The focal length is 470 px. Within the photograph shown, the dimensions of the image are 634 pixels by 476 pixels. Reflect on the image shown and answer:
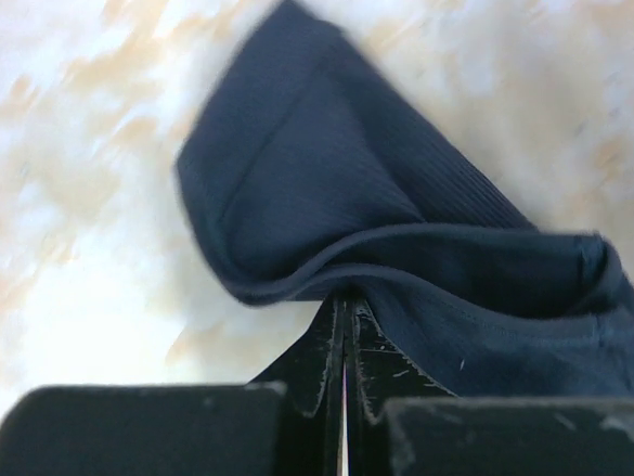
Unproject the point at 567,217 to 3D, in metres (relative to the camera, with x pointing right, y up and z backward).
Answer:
(0.087, 0.007, -0.157)

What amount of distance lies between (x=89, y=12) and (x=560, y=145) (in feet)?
0.520

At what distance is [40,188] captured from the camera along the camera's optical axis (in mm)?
151

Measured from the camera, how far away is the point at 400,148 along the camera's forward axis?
0.150m

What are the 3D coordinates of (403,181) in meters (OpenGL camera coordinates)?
(0.029, 0.018, -0.152)

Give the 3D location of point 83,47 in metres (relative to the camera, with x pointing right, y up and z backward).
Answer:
(-0.072, 0.059, -0.149)

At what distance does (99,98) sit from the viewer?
150 mm

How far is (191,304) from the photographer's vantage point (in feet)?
0.507

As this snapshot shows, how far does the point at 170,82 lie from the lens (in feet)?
0.495

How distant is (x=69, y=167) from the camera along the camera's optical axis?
0.496 ft

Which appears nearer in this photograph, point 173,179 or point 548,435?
point 548,435

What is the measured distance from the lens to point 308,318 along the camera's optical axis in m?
0.156

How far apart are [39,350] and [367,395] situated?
0.419 feet

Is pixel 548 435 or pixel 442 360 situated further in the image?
pixel 442 360

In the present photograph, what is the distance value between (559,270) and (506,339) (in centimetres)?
3.0

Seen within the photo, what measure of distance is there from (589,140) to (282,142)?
105 mm

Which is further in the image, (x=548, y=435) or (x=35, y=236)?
(x=35, y=236)

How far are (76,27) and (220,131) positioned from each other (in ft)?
0.178

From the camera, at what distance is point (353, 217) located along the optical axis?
0.151 m

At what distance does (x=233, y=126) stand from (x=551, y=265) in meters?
0.110

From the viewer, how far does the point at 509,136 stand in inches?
6.09
